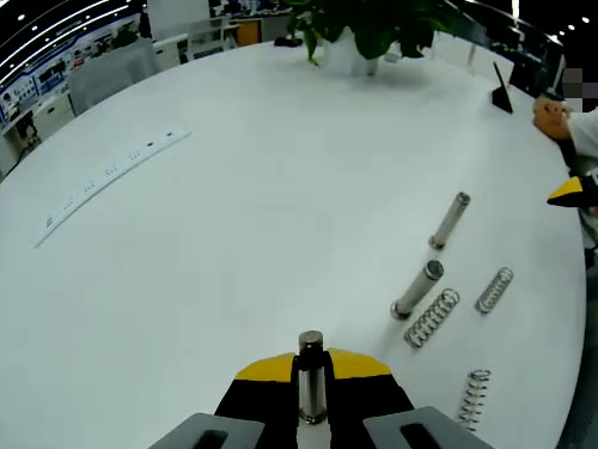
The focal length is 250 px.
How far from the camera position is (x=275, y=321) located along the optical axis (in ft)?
0.541

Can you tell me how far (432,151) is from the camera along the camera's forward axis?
308 millimetres

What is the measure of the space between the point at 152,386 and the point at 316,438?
0.377 feet

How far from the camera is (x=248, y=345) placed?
15.3 cm

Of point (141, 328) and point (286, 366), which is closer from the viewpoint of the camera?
point (286, 366)

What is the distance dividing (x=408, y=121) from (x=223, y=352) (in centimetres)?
40.6

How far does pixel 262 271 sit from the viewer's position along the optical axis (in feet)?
0.628

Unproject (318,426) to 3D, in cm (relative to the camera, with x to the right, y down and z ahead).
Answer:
(1.1, 12.1, 11.7)

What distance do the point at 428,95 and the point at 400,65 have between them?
0.992 feet

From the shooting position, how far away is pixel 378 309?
169mm

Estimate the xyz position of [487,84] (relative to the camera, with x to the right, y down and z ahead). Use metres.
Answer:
(0.807, -0.624, 0.750)

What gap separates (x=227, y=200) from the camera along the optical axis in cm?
24.3

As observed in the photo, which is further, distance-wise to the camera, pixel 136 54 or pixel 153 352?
pixel 136 54

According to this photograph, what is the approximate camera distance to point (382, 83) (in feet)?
1.649

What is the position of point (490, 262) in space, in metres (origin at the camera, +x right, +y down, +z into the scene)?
(0.183, 0.034, 0.190)

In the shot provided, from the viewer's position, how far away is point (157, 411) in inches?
4.58

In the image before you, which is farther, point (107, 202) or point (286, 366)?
point (107, 202)

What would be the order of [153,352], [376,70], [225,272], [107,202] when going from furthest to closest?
1. [376,70]
2. [107,202]
3. [225,272]
4. [153,352]

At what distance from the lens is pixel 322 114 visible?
0.368 meters

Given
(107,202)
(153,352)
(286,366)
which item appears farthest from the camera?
(107,202)

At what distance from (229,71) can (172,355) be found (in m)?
0.669

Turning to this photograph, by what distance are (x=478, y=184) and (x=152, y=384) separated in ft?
1.298

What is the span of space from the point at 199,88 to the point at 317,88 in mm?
273
